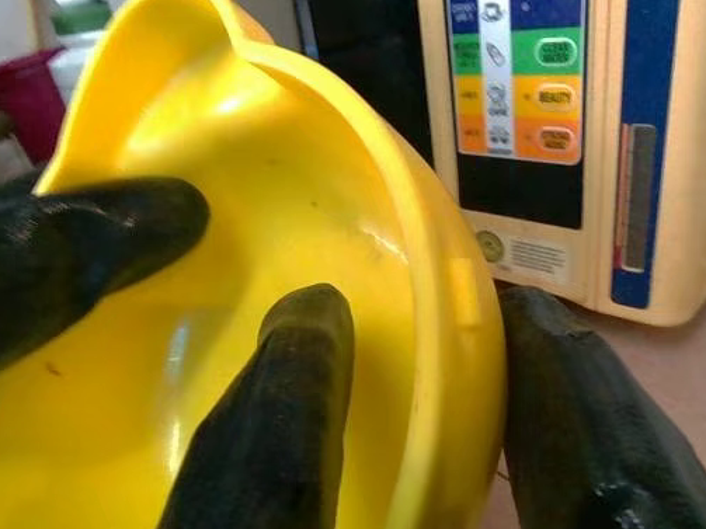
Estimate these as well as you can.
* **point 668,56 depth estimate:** 21 cm
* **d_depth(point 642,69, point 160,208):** 8 cm
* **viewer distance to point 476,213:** 31 cm
